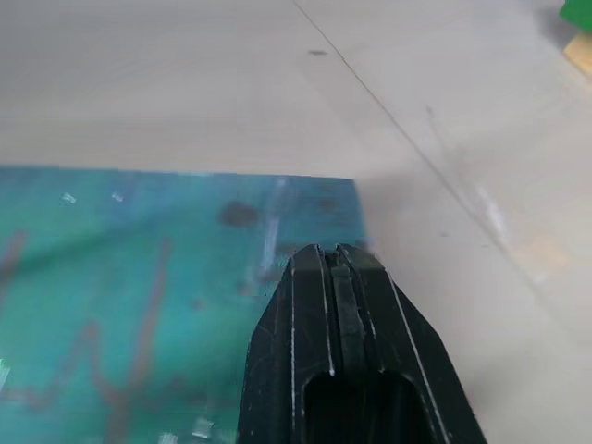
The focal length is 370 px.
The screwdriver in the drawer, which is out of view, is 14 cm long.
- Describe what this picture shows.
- A black gripper points over a pale surface, next to a flat blue-green item with reddish lines on it, with a bit of something green and yellowish at the top right corner.
- Range to pixel (x=251, y=355)? Tell me briefly.
- From the lens, pixel (x=251, y=355) is about 0.062 metres away.
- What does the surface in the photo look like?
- It is a pale, greyish-white flat surface with a thin dark line running across it and a few marks.
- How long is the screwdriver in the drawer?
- 14 cm
